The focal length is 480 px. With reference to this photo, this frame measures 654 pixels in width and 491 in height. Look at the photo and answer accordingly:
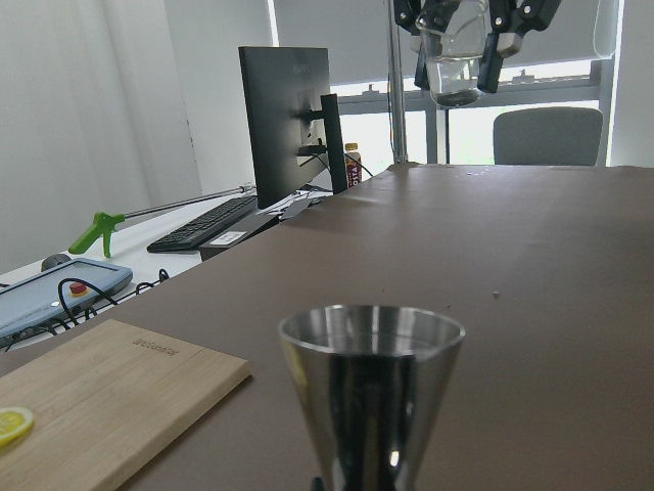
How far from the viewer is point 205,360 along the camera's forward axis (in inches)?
19.68

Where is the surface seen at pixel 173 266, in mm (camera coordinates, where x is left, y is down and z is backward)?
(355, 42, -1093)

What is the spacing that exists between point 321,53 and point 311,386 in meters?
1.270

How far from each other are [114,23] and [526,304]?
2.435 m

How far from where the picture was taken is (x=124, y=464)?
37.5cm

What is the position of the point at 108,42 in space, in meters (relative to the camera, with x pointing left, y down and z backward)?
(1.077, -1.013, -2.334)

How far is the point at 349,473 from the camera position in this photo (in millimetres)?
114

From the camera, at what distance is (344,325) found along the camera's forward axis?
5.61 inches

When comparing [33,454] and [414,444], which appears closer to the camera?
[414,444]

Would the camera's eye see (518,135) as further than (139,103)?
No

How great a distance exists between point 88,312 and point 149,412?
521mm

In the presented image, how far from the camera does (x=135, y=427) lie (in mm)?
413

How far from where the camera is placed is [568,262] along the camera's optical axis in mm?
668

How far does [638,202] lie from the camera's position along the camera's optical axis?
0.877m

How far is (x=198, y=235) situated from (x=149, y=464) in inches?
34.03

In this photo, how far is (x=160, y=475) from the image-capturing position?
381 millimetres

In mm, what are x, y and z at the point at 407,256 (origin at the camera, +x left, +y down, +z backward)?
(-127, 13, -755)

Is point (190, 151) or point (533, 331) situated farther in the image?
point (190, 151)

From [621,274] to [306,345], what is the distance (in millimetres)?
641

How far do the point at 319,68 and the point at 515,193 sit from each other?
1.958 feet

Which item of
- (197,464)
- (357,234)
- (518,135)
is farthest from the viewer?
(518,135)

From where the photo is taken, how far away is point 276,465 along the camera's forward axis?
0.377 m

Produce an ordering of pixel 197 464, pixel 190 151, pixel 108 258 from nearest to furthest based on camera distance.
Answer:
pixel 197 464, pixel 108 258, pixel 190 151
